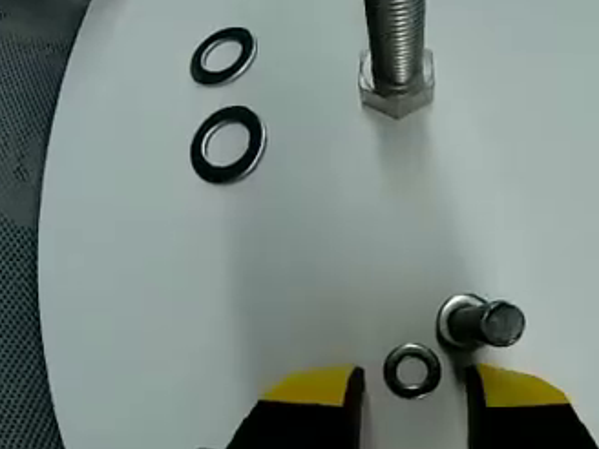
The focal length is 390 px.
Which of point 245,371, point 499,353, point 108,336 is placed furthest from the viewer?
point 108,336

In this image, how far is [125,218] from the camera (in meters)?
0.170

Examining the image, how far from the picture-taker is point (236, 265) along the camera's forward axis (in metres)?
0.149

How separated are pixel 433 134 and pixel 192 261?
109mm

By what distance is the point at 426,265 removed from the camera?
12.9 centimetres

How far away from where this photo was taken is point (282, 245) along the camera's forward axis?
0.477 ft

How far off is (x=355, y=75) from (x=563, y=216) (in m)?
0.104

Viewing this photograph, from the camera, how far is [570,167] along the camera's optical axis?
122 millimetres

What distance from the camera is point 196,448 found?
0.447 feet

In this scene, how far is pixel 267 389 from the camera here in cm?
13.4

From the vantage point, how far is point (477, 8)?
0.151 meters

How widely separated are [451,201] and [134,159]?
5.79 inches

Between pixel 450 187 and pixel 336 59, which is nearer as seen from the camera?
pixel 450 187

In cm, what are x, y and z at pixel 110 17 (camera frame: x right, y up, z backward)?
(-14.6, 14.0, -22.6)

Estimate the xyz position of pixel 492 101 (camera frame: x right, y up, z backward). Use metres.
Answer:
(0.077, 0.051, -0.137)

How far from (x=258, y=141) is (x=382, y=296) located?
0.080 metres

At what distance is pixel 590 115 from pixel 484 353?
0.109m

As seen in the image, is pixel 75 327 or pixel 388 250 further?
pixel 75 327

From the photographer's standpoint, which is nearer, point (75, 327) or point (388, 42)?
point (388, 42)

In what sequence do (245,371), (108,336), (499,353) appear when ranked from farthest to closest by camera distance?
(108,336) → (245,371) → (499,353)

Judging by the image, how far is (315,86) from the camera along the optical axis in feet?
0.525

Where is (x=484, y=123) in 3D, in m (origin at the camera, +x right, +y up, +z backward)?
(0.072, 0.040, -0.136)

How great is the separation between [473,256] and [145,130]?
16.1 cm
